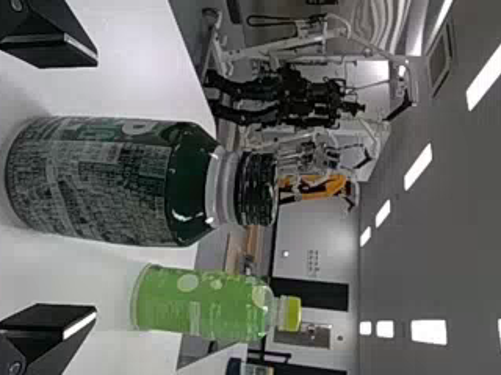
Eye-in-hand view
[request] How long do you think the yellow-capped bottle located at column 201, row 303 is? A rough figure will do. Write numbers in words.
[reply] Fifteen centimetres
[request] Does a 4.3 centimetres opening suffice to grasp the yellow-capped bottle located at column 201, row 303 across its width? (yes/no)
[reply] No
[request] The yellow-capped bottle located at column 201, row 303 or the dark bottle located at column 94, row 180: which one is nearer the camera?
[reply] The dark bottle
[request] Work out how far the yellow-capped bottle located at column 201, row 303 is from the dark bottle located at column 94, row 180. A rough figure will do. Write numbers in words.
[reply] Eighteen centimetres
